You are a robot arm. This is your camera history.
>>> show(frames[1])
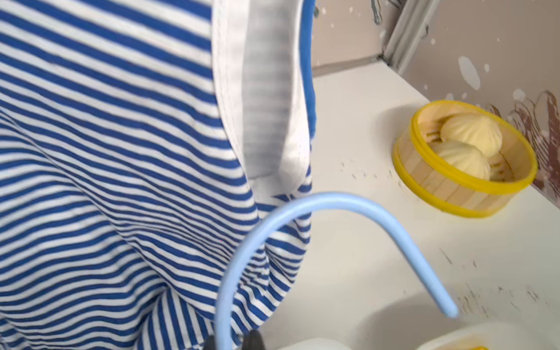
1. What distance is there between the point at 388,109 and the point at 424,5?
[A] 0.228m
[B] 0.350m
A
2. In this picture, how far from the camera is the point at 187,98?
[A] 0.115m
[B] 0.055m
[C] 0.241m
A
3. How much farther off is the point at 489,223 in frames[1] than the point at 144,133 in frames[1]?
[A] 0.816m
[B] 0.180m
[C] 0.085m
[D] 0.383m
D
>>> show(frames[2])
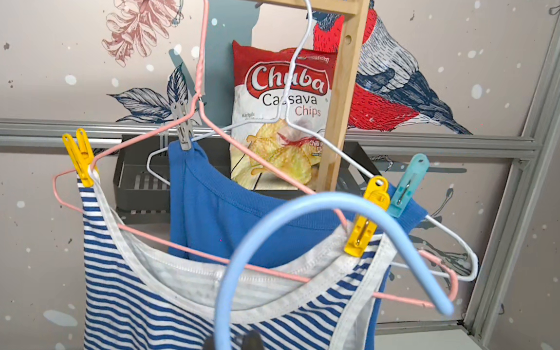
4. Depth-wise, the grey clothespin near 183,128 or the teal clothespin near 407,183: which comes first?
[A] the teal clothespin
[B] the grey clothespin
A
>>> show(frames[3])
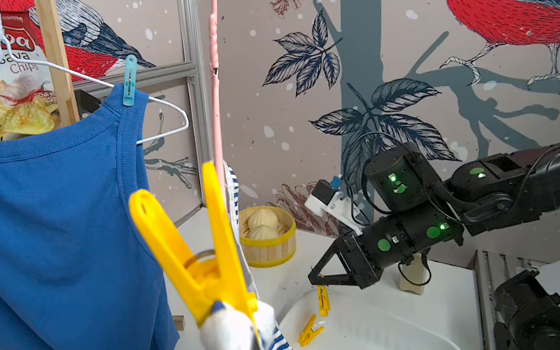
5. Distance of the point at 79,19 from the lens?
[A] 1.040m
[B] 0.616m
B
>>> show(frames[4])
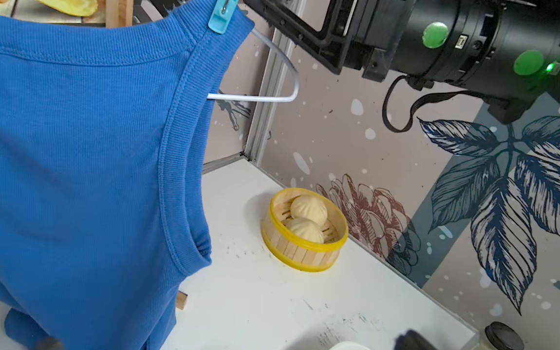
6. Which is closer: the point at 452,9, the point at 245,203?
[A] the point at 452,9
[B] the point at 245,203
A
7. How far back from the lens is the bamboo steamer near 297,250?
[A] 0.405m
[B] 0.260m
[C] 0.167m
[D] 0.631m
D
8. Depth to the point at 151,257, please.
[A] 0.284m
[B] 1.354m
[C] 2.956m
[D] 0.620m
A
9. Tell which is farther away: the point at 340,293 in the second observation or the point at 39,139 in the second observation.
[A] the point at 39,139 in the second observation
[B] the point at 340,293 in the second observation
A
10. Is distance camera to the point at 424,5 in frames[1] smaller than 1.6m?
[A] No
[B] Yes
B
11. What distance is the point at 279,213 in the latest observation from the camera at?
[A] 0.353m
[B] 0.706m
B
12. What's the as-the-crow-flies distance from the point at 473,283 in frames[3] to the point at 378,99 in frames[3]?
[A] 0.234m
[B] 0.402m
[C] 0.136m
B
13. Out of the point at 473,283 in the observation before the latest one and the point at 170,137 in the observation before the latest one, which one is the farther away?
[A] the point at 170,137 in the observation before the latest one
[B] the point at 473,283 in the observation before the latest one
A
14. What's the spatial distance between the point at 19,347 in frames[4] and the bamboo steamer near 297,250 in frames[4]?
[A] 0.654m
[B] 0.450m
B
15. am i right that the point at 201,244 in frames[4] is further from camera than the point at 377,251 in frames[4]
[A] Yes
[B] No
B
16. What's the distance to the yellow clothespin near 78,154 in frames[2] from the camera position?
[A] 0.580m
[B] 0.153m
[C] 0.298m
C
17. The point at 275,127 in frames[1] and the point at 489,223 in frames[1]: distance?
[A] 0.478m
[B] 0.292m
A
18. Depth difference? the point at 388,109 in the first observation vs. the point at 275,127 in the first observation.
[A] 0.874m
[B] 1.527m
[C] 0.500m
C
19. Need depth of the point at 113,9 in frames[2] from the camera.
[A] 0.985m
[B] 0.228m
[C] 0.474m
C
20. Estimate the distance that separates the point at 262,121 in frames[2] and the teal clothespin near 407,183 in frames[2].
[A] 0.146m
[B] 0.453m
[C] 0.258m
C
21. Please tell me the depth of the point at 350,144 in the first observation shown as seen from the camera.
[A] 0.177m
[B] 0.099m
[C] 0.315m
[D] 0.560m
D
